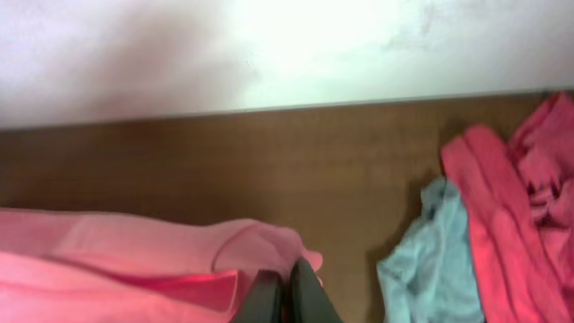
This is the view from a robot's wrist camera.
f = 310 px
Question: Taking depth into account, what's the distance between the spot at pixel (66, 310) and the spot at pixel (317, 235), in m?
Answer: 0.311 meters

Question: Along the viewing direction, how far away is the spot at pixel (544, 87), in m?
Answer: 0.496 meters

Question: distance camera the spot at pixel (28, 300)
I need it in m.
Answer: 0.250 meters

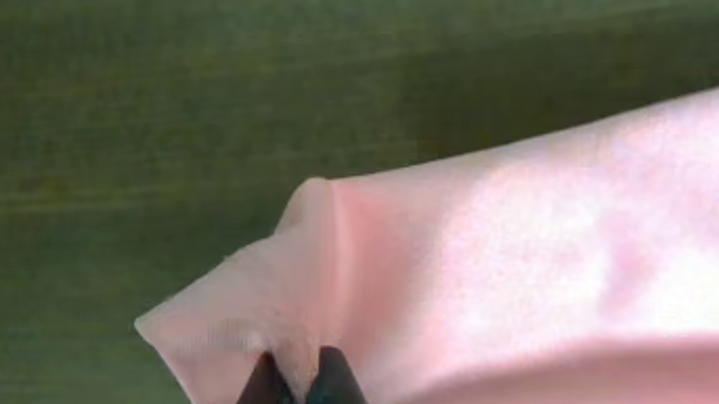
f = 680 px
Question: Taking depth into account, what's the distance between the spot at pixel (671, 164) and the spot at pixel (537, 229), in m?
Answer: 0.029 meters

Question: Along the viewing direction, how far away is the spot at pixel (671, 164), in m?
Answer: 0.141 meters

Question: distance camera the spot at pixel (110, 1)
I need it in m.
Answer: 0.174 meters

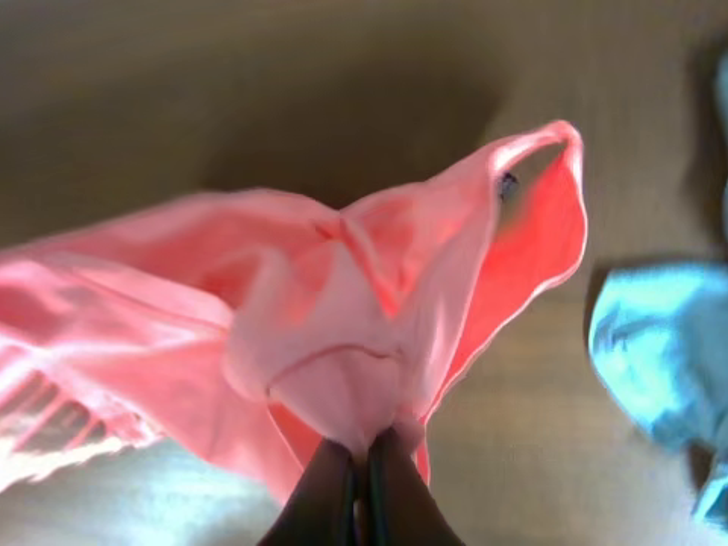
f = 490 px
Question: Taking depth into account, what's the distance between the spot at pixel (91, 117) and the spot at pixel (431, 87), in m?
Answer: 0.375 meters

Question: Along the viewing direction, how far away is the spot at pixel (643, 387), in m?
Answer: 0.353 meters

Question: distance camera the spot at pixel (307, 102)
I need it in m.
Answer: 0.431 meters

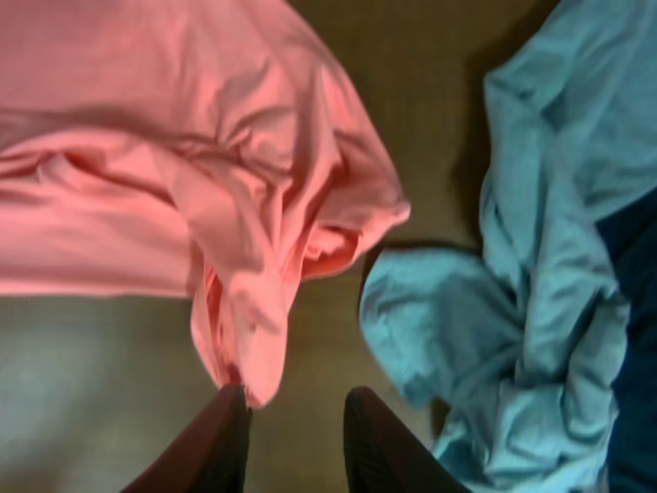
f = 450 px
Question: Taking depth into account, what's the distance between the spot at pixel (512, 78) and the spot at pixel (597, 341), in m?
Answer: 0.174 meters

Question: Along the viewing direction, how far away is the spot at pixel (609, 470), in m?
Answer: 0.349 meters

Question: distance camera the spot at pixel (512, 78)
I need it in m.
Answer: 0.298 meters

